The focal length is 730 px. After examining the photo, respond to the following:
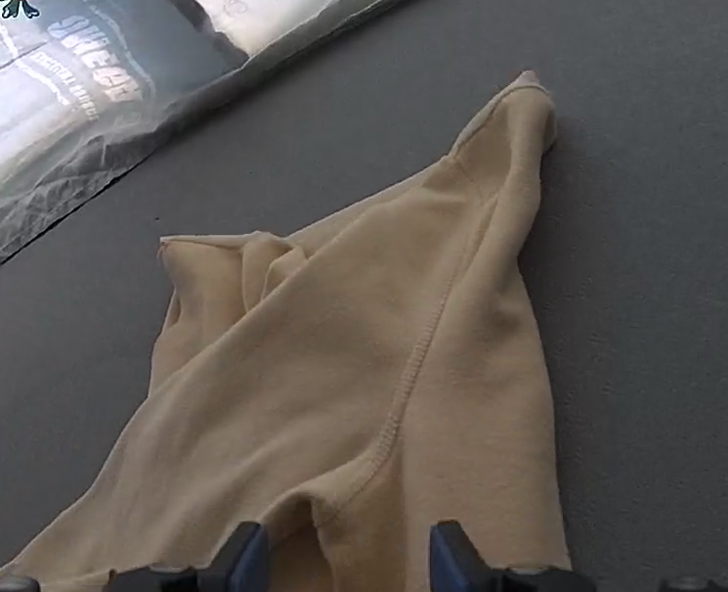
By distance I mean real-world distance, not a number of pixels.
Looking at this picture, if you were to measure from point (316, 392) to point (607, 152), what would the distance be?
147 mm

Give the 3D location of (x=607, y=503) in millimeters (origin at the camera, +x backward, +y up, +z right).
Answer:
(-191, -57, 69)

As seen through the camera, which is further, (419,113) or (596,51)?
(419,113)

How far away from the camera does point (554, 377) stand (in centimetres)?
22.5

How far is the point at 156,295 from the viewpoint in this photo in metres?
0.391

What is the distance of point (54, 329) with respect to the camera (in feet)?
1.455

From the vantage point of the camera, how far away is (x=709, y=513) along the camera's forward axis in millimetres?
172

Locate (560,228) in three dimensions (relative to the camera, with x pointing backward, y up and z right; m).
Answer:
(-0.260, 0.025, 0.072)

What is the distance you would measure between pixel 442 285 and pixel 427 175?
8.5 centimetres

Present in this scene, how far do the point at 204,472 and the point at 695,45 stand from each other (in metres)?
0.259

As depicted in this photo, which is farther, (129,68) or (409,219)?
(129,68)

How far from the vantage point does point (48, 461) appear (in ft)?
1.182

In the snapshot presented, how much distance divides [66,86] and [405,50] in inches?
10.40

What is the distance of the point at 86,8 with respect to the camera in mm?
434

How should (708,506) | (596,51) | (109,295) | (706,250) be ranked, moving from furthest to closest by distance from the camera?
(109,295)
(596,51)
(706,250)
(708,506)

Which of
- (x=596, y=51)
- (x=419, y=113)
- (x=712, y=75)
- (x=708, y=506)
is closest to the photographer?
(x=708, y=506)

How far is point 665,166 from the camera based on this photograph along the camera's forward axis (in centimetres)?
25.0

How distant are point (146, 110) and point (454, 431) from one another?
40.6cm

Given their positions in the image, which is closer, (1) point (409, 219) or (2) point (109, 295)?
(1) point (409, 219)

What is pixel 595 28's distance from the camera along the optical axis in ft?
1.046

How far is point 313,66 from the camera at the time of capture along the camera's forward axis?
447 millimetres

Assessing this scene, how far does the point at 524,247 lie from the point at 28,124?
430 millimetres

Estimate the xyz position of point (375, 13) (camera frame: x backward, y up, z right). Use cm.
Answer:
(-43.8, 17.9, 0.8)
